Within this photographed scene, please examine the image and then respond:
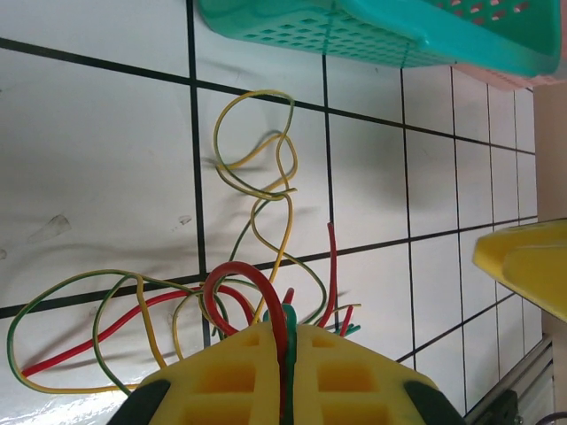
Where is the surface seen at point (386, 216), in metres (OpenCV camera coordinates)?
(0.086, 0.002, 0.287)

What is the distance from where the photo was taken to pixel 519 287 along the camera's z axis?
151 mm

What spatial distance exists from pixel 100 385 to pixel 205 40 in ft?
0.567

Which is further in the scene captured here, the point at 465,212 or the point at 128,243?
the point at 465,212

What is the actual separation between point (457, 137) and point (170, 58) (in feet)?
1.046

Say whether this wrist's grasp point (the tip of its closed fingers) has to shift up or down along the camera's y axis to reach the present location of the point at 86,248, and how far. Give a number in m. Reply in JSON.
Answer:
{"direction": "up", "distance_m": 0.020}

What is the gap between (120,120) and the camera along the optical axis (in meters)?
0.156

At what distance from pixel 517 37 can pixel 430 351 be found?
269 mm

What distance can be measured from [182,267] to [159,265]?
0.040ft

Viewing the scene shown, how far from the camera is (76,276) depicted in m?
0.142

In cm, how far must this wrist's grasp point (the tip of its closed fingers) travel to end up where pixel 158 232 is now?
9.7

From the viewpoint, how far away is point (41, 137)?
136mm

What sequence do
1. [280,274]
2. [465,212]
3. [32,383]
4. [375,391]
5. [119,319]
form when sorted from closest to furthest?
[375,391], [32,383], [119,319], [280,274], [465,212]

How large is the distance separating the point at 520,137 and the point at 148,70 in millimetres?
543

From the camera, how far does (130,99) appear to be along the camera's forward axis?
0.158m

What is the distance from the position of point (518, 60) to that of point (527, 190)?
0.425 metres

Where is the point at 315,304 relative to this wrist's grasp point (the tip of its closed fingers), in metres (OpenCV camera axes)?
(0.021, 0.025, 0.138)

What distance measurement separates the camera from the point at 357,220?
0.859 feet

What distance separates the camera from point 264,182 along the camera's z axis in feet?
0.678

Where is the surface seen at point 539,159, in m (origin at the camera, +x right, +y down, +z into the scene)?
(0.443, -0.094, 0.595)

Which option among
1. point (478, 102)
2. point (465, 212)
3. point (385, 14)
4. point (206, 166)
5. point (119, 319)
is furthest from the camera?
point (478, 102)

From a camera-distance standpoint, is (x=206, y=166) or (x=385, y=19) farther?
(x=206, y=166)

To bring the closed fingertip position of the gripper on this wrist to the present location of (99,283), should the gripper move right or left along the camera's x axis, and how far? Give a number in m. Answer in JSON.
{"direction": "left", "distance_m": 0.079}

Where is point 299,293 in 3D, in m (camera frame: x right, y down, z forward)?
(0.011, 0.050, 0.223)

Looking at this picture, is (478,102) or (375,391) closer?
(375,391)

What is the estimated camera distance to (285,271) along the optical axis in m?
0.216

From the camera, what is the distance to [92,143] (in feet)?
0.486
